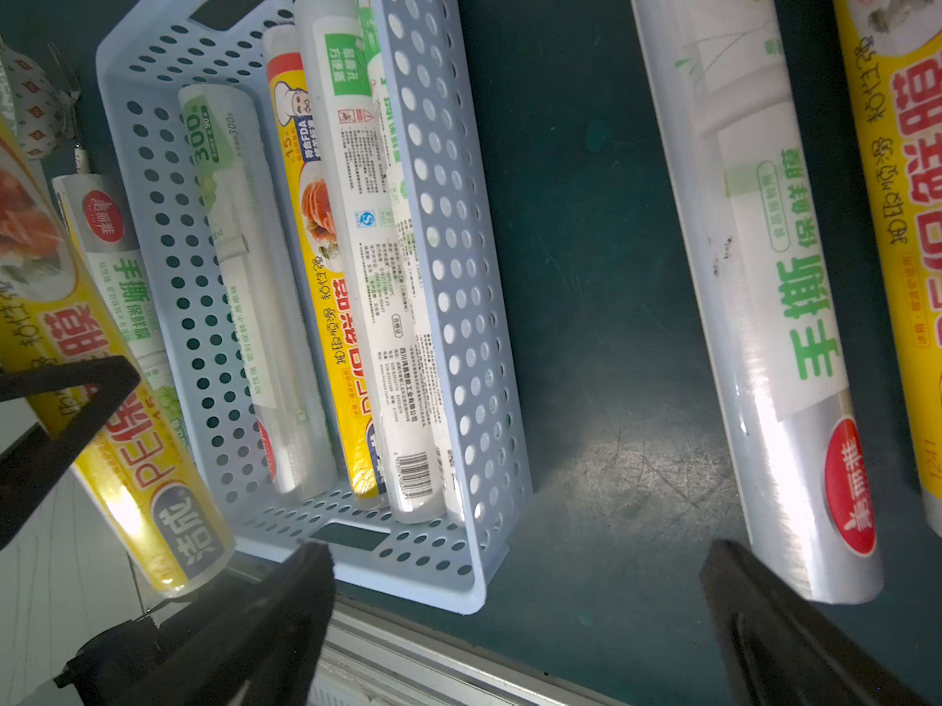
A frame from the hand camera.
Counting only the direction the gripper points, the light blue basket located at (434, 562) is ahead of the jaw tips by 88 millimetres.
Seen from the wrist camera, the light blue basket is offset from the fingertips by 48 millimetres to the left.
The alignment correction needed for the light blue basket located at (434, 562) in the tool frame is 48 millimetres to the left and 116 millimetres down.
